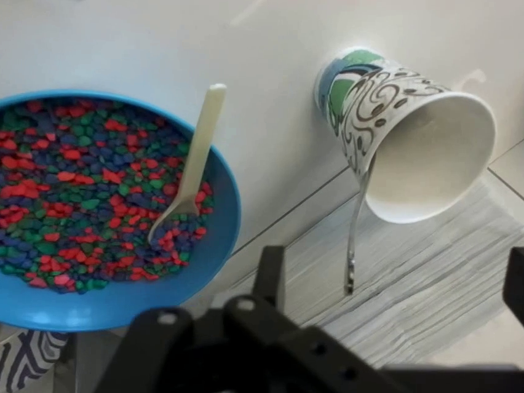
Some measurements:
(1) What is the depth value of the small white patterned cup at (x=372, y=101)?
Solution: 25.9 cm
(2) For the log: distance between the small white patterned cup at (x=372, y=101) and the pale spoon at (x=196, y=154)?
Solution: 10.4 cm
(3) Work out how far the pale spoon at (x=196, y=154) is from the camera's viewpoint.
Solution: 25.0 cm
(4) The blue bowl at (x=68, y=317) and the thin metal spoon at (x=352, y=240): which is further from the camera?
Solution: the thin metal spoon
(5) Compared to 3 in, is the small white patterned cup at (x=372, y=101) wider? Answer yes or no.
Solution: yes
